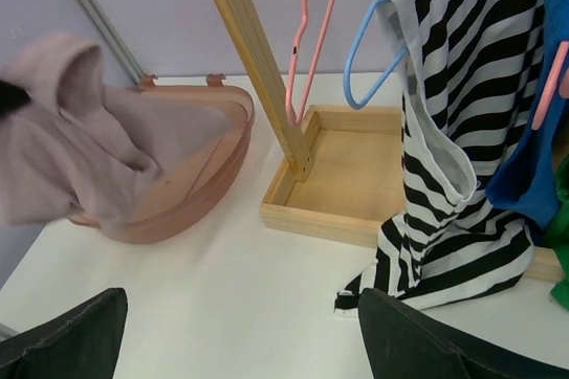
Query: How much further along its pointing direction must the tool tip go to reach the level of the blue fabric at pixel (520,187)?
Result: 19.2 cm
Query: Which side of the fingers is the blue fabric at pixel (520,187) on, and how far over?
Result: 25.1 cm to the right
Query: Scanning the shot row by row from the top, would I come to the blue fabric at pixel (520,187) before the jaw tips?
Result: yes
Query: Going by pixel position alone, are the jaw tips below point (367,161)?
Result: yes
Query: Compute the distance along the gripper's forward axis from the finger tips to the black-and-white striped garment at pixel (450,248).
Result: 23.5 cm
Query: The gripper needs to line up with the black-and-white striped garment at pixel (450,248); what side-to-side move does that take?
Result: 25.3 cm to the right
